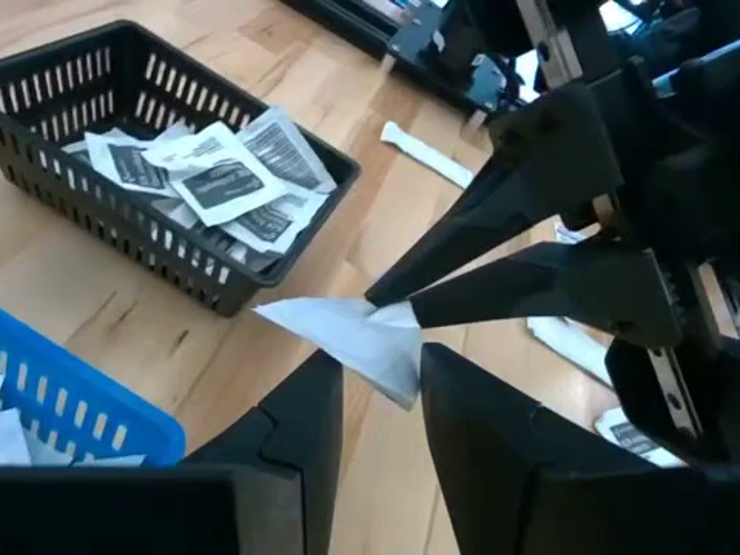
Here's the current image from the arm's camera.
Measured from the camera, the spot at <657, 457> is 32 cm away.
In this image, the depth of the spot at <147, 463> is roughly 14 cm.
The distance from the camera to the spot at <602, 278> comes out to 15 cm.
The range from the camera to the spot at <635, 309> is 15 cm.
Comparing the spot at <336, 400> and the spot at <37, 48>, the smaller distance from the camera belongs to the spot at <336, 400>.
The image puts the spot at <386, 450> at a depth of 24 cm.
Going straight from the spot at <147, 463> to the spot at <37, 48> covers 20 cm.
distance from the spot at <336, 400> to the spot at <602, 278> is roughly 10 cm
